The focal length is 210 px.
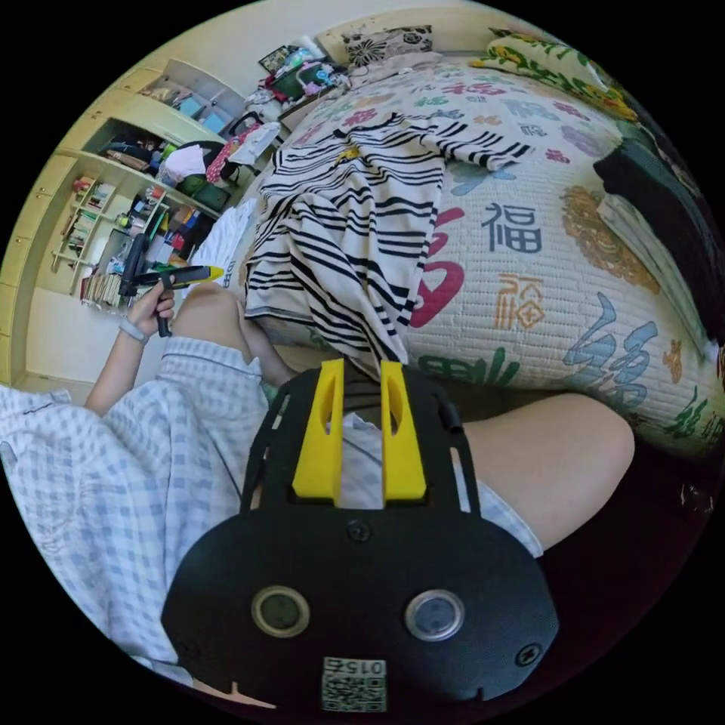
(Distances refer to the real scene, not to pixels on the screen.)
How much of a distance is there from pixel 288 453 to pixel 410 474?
43 mm

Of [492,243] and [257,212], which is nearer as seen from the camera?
[492,243]

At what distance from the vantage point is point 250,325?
50.7 centimetres

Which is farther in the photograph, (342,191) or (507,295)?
(342,191)

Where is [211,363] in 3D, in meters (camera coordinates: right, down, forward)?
(-0.266, -0.008, 0.314)

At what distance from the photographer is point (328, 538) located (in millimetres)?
43

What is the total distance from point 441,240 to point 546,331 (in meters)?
0.187

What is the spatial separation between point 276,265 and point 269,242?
0.095 metres

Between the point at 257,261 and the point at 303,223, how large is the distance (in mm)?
180

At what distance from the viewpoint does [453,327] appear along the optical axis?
26.0 centimetres

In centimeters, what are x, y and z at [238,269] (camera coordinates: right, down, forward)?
(-37.3, -29.5, 52.7)

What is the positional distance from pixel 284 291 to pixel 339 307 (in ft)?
0.486

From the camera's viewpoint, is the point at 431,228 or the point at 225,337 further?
the point at 225,337

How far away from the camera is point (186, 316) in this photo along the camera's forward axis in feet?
1.265

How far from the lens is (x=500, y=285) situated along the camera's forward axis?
218mm

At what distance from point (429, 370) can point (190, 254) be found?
306.7cm

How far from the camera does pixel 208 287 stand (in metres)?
0.456

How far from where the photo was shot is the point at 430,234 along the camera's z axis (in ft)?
0.869

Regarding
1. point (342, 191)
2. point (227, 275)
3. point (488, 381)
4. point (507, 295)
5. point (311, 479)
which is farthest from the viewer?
point (227, 275)

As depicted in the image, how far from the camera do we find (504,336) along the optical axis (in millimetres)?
226

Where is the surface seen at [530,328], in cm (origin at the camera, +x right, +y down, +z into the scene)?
(20.1, -4.7, 20.5)

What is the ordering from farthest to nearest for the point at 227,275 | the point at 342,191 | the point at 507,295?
the point at 227,275 → the point at 342,191 → the point at 507,295

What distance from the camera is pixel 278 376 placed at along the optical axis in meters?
0.606
